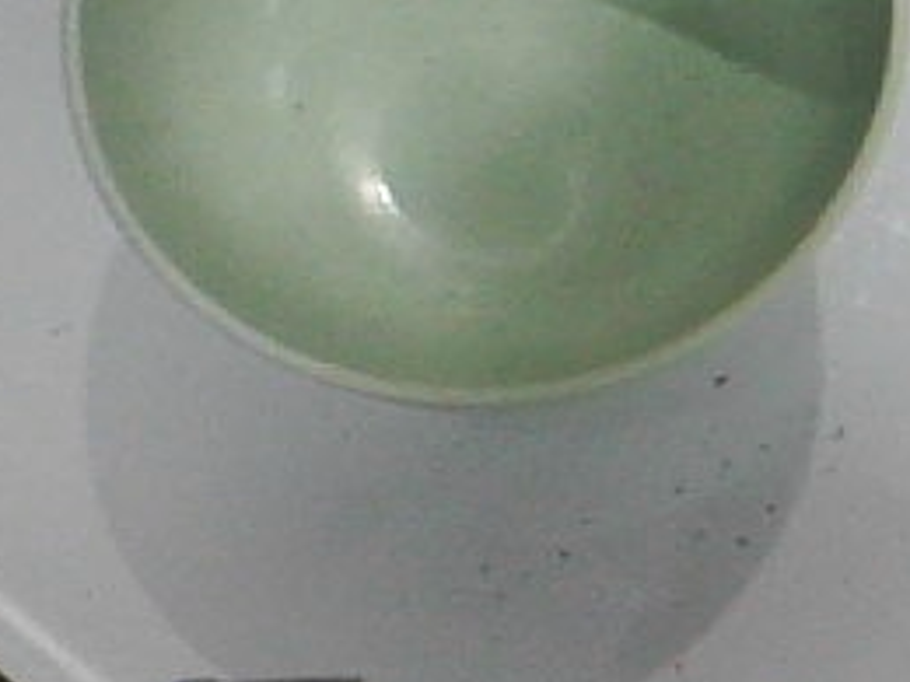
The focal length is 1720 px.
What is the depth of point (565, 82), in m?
0.324
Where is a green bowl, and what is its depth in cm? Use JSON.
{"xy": [481, 19], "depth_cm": 32.5}
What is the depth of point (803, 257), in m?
0.261
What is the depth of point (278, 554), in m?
0.318
